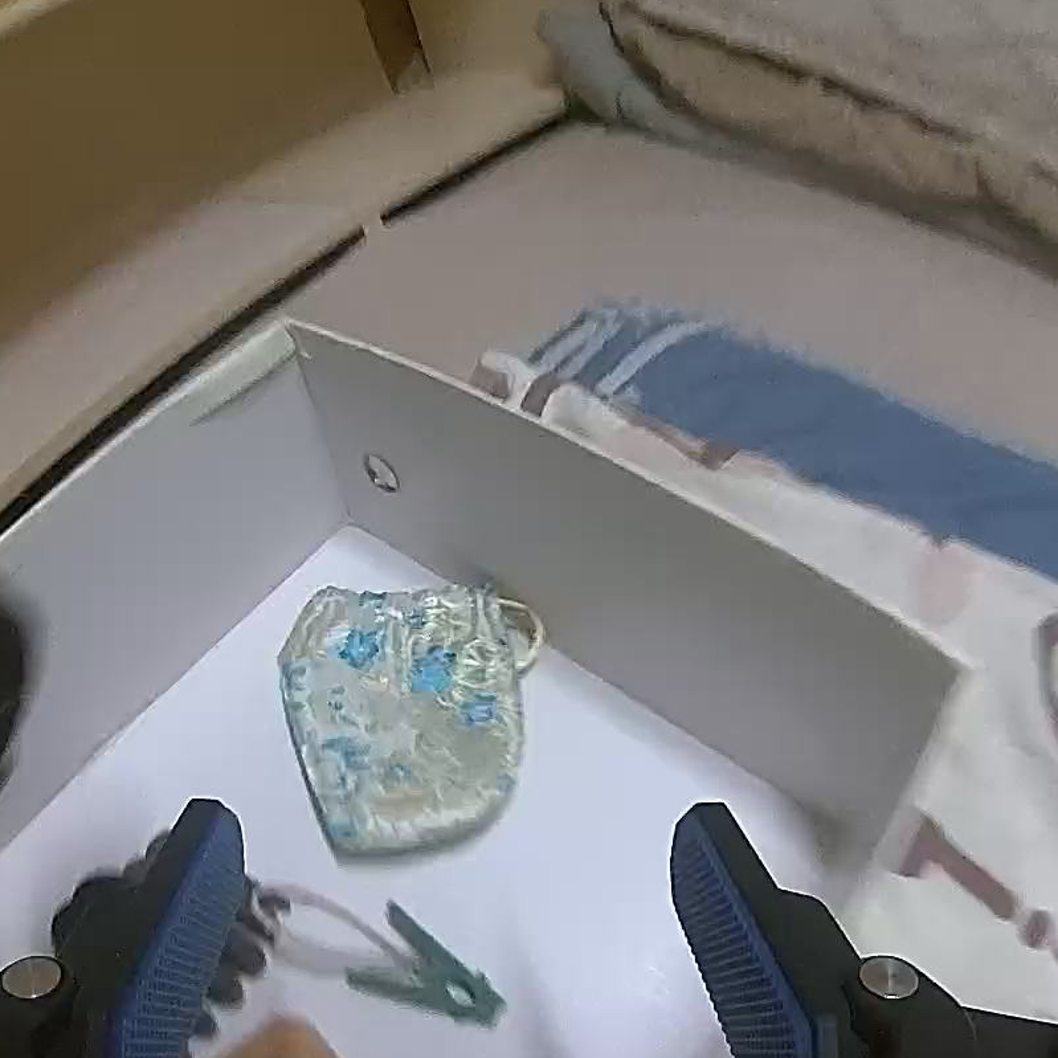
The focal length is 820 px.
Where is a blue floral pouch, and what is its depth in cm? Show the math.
Pixel: (399, 690)
Opposite edges: (288, 722), (522, 720)
Size in pixels = √((522 - 288)² + (722 - 720)²) = 234 px
Physical size ≈ 9.1 cm
Depth = focal length × physical size / size in pixels = 820 × 9.1 / 234 = 31.9 cm
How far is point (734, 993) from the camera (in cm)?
8.8
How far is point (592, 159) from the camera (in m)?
0.627
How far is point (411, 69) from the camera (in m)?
0.822
